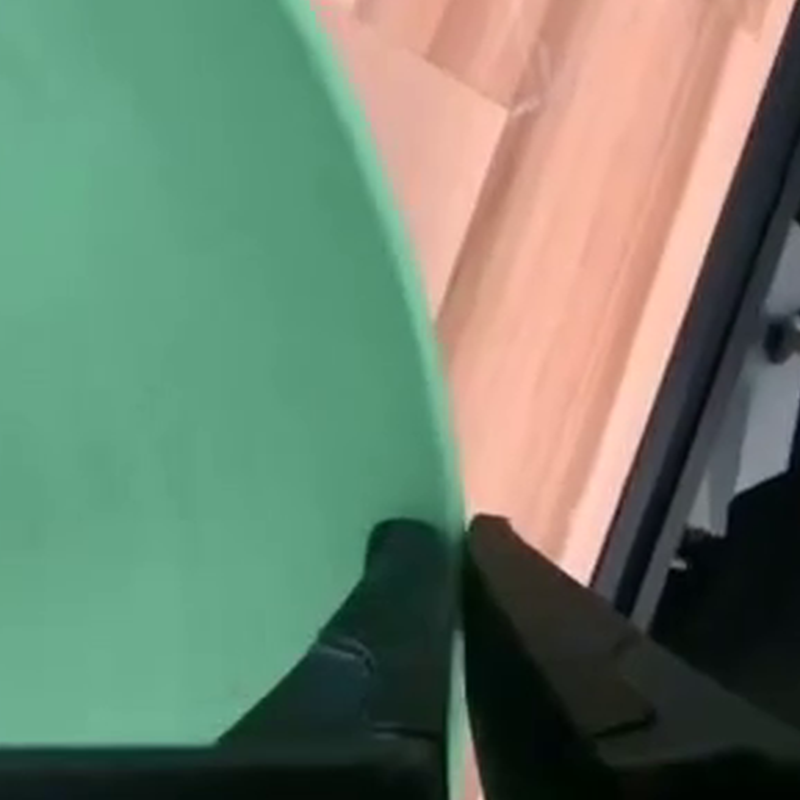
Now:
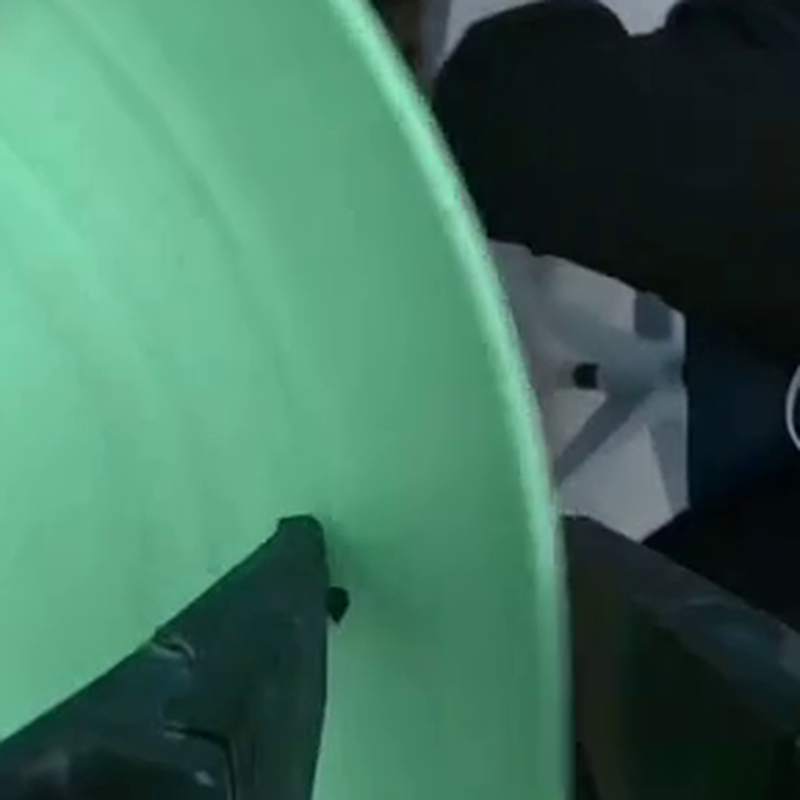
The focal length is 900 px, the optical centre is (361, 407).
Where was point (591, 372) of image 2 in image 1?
hidden
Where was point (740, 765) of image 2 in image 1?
on the gripper
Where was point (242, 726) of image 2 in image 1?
on the gripper
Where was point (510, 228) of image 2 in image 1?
hidden
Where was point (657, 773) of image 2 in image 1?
on the gripper
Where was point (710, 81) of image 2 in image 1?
out of view
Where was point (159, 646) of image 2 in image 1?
on the gripper
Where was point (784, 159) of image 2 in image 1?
out of view
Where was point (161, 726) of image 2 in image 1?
on the gripper
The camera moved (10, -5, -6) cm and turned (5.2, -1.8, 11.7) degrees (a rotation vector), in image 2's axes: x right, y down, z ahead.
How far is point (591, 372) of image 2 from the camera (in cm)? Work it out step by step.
Same point in image 1: hidden, so can't triangulate
Depth by eye ≈ 125.1 cm
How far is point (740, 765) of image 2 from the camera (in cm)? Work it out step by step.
Same point in image 1: it moves with the camera, so can't triangulate
Depth by eye ≈ 6.3 cm
